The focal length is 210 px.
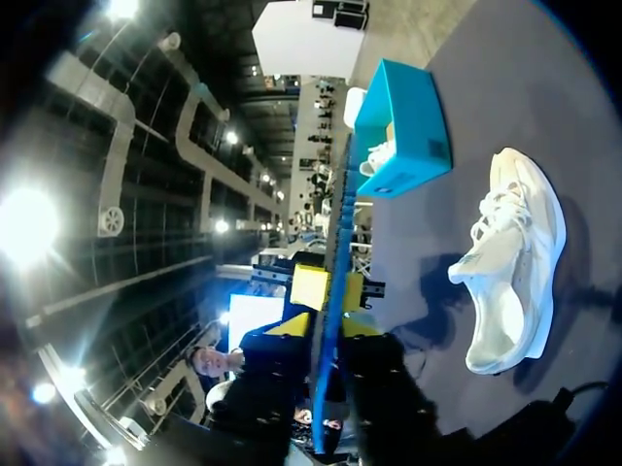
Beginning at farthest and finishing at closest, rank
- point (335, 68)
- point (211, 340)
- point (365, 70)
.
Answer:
1. point (211, 340)
2. point (335, 68)
3. point (365, 70)

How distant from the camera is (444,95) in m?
0.334

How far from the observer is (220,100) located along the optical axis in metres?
5.282

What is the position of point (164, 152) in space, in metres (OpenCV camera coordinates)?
(-4.084, -2.195, 3.697)

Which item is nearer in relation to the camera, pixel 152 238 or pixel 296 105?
pixel 152 238

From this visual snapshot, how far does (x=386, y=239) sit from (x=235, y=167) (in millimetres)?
7996

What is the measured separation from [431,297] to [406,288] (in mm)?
138

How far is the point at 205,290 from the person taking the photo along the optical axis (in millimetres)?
5941

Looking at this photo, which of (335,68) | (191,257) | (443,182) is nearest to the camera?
(443,182)

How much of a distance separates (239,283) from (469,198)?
297.45 inches

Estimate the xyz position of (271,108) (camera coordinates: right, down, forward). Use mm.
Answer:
(-2043, -5037, 6555)

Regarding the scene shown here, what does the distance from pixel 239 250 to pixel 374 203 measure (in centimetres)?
717.9

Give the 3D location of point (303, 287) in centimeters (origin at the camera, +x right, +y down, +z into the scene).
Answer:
(-1.3, 3.1, 12.7)

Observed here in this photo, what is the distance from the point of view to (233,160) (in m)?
7.143

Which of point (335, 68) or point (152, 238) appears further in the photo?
point (335, 68)

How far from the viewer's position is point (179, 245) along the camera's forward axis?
4798 millimetres

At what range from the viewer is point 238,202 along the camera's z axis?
287.72 inches

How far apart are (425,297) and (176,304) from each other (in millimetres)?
6369

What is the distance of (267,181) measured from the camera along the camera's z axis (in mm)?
7461

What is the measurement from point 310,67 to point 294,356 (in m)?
6.619

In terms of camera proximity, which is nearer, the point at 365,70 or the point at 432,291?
the point at 432,291

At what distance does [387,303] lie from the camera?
71.8 centimetres

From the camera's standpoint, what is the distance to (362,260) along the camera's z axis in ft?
10.015
